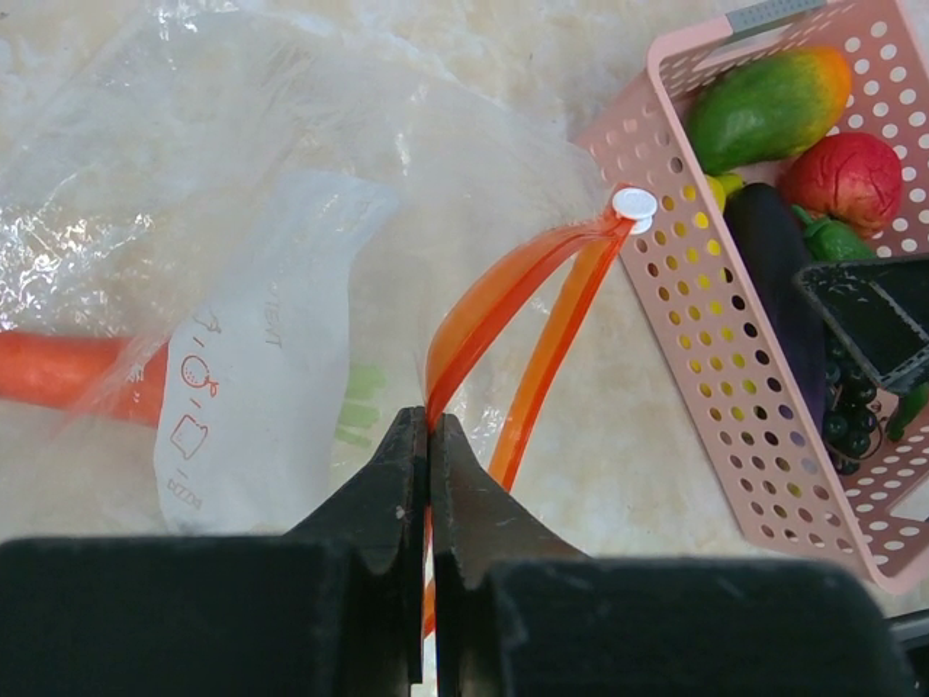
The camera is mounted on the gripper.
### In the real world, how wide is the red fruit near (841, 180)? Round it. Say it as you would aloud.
Six centimetres.

